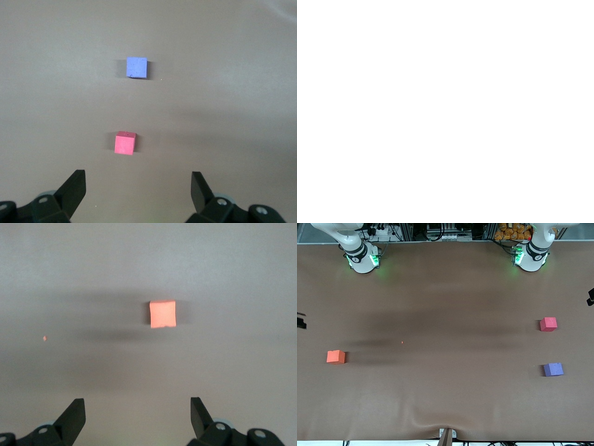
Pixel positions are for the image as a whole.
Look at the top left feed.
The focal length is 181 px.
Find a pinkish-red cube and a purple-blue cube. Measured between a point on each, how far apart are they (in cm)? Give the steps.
Pinkish-red cube: at (126, 142), depth ≈ 58.6 cm
Purple-blue cube: at (137, 68), depth ≈ 54.8 cm
Gap in the image plane ≈ 23.5 cm
Depth gap = 58.6 − 54.8 = 3.8 cm
Total distance = √(gap in the image plane² + depth gap²) = √(23.5² + 3.8²) = 23.8 cm
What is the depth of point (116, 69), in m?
0.604
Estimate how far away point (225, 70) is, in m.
0.606
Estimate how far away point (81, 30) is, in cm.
58.4
